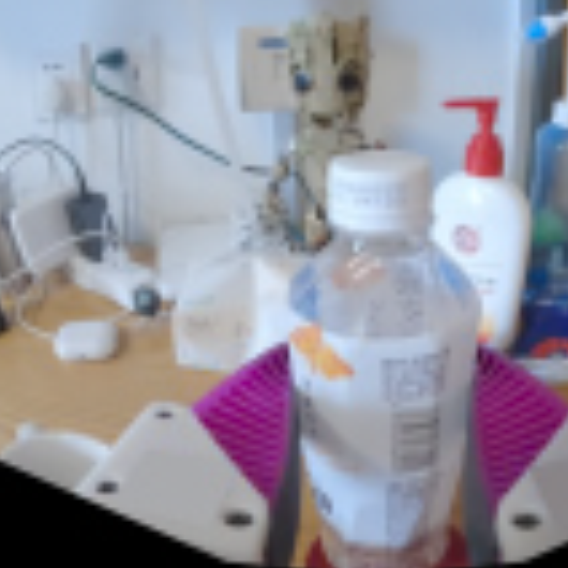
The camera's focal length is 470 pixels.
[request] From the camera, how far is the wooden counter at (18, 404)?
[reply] Around 33.1 cm.
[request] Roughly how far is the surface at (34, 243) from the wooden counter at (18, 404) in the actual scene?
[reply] Around 17.6 cm.
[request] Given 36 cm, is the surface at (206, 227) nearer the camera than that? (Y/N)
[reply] N.
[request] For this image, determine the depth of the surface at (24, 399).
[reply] Around 33.6 cm.
